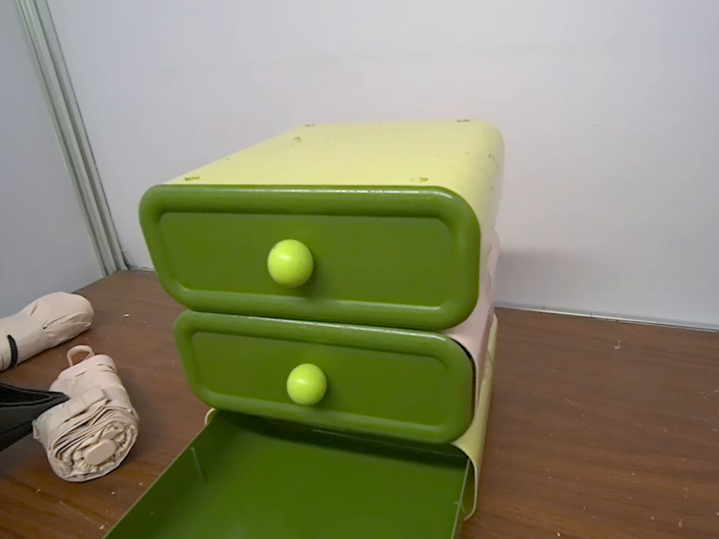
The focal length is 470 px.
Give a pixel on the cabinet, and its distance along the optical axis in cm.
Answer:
(325,372), 28.9 cm

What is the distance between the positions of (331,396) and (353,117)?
1.398 feet

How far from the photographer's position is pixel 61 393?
43.8 cm

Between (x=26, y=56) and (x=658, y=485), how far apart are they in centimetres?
96.5

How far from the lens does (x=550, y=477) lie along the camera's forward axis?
0.354 metres

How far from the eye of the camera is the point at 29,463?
0.430 m

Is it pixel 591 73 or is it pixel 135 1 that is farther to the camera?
pixel 135 1

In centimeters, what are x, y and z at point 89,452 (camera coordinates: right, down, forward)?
(-22.5, 14.4, 39.7)

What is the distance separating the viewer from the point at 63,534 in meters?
0.352

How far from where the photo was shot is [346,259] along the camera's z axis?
0.255 m

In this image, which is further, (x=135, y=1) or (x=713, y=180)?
(x=135, y=1)

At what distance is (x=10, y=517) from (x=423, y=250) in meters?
0.384

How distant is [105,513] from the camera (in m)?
0.367

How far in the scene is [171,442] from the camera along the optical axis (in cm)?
44.3

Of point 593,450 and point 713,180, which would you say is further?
point 713,180

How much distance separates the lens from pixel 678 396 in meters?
0.434

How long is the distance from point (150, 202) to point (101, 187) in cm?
66.8

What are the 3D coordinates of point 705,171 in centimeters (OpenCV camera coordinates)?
(37.3, -9.8, 50.0)
